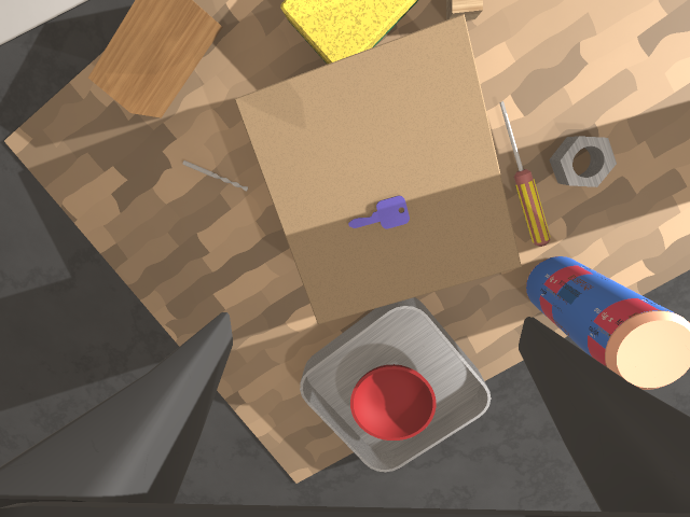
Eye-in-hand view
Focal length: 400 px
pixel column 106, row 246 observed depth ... 38 cm.
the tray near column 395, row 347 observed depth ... 39 cm.
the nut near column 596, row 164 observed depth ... 33 cm.
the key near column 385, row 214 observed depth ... 27 cm.
